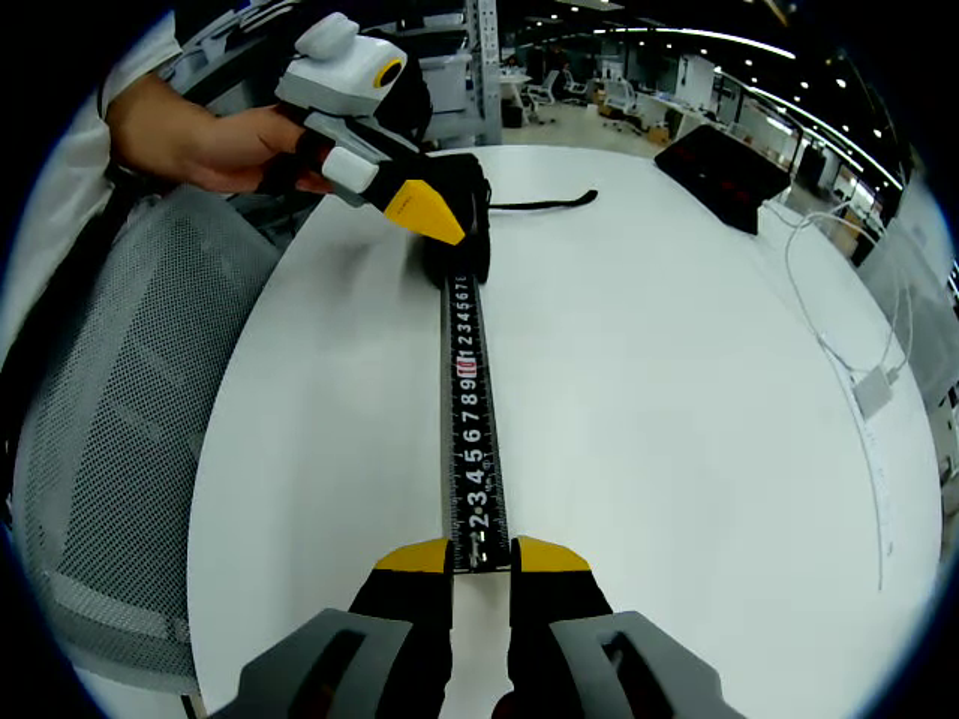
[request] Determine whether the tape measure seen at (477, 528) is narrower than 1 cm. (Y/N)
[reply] N
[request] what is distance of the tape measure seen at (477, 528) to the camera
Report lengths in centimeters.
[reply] 11.5
